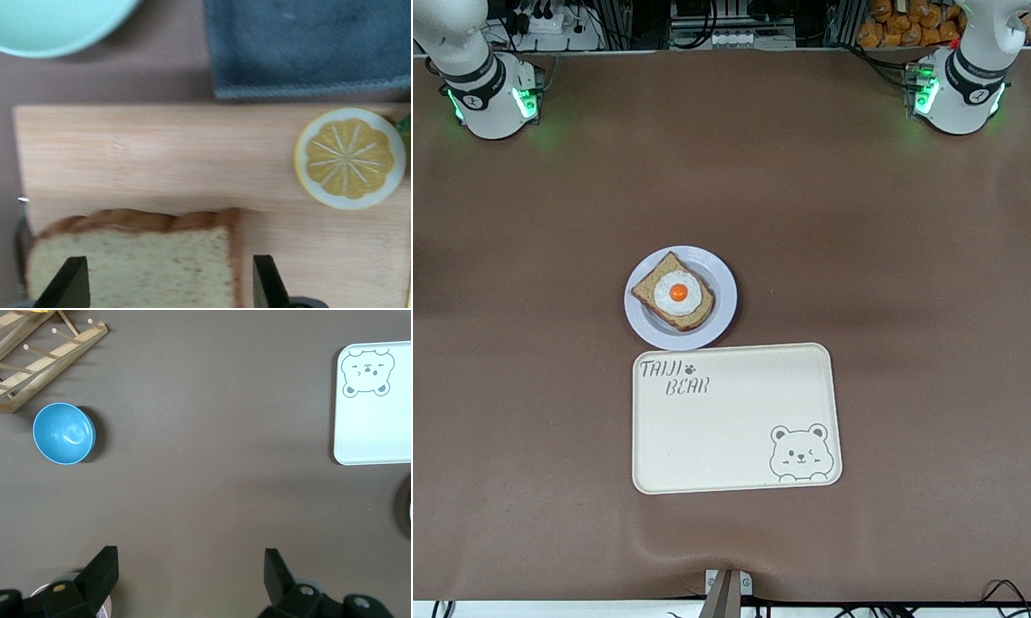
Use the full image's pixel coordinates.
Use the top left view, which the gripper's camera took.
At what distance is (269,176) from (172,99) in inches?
2.92

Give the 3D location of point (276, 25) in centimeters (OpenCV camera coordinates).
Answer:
(3.9, -7.1, 21.7)

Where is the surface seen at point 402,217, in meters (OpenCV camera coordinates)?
(0.111, 0.035, 0.229)

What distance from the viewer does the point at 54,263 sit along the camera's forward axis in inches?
10.18

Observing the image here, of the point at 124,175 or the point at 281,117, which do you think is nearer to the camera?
the point at 281,117

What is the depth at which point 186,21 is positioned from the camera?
226 mm

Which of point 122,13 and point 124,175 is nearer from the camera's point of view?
point 122,13

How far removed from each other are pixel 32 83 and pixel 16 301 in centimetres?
16.9

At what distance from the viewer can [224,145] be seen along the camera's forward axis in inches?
9.24

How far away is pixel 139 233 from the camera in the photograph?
0.799 ft

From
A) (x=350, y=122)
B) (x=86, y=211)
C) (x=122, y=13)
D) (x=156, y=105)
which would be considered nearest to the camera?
(x=122, y=13)

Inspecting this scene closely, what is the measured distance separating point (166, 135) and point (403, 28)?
5.63 inches

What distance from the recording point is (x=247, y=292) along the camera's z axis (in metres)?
0.257

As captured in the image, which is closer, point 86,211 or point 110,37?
point 110,37

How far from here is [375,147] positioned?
217 millimetres

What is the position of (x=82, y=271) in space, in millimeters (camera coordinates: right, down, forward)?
(-46, 44, 151)

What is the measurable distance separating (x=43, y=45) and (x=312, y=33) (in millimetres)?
144

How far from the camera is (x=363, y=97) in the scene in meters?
0.223

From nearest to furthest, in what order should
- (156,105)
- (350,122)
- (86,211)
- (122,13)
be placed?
(122,13) < (350,122) < (156,105) < (86,211)

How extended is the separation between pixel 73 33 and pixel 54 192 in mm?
111

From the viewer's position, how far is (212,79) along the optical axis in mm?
233

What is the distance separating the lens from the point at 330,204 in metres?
0.231

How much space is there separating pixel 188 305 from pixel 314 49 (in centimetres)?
17.1
